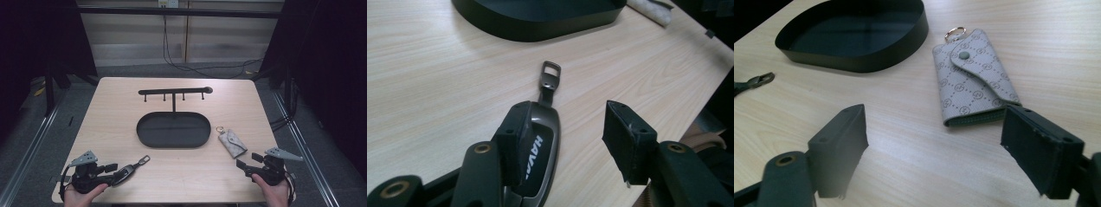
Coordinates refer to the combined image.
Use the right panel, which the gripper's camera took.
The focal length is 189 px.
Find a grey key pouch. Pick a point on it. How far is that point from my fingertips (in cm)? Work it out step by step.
Where the fingertips would meet: at (932, 114), depth: about 11.2 cm
Grey key pouch: at (973, 77), depth: about 17.1 cm
Ahead = object depth - fingertip depth = 17.1 - 11.2 = 5.9 cm
Right of the fingertips: about 4.3 cm
Down from the fingertips: about -3.0 cm
Total distance = sqrt(ahead^2 + right^2 + down^2) = sqrt(5.9^2 + 4.3^2 + (-3.0)^2) = 7.9 cm
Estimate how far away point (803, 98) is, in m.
0.258
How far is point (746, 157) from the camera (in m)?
0.219
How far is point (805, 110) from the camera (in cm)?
24.2
